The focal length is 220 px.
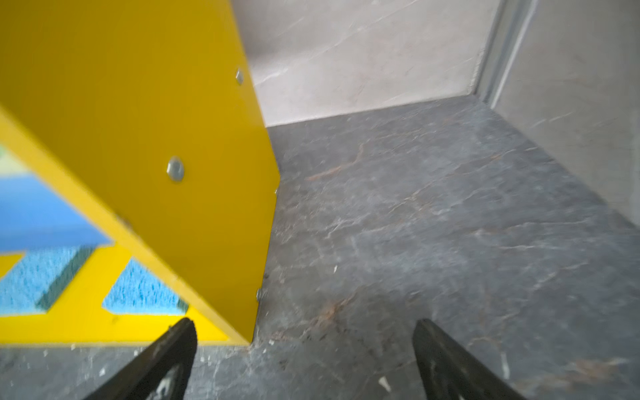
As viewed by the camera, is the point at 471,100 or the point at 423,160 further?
the point at 471,100

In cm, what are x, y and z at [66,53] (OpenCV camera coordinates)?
(-7.4, -4.3, 6.9)

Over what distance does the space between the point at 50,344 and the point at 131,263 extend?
0.096 m

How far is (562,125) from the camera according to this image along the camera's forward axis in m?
0.300

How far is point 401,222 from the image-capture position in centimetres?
23.6

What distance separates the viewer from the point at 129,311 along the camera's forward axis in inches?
7.72

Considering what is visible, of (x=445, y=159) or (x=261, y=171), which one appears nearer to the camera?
(x=261, y=171)

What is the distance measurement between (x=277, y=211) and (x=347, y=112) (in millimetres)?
277

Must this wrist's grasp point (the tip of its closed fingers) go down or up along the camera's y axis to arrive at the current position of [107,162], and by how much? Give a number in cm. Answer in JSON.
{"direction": "up", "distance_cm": 6.3}

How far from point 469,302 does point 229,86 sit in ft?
0.818

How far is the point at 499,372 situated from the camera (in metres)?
0.145

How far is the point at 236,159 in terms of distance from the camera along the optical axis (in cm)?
18.1

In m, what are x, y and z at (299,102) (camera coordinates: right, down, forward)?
(-0.012, -0.180, 0.443)

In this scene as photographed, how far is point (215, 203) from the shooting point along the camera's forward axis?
145mm

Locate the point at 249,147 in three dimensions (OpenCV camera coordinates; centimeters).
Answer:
(-5.3, -4.7, 21.3)

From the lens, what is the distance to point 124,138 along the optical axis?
8.6 cm

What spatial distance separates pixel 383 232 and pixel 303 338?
4.76 inches

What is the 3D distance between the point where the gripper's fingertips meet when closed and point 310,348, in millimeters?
96

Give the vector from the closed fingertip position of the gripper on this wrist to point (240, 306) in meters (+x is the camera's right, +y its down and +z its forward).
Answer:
(-0.047, 0.023, 0.073)

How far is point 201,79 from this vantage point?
5.59 inches

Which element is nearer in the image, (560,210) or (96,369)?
(96,369)

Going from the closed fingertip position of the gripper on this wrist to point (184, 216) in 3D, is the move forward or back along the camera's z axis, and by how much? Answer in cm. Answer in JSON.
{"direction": "forward", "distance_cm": 2.2}

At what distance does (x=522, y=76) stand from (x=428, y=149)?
0.209 metres

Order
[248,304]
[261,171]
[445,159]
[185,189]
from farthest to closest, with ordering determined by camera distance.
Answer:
[445,159]
[261,171]
[248,304]
[185,189]

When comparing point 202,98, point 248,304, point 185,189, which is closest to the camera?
point 185,189

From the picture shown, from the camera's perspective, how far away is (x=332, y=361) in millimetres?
165

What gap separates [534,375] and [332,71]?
428mm
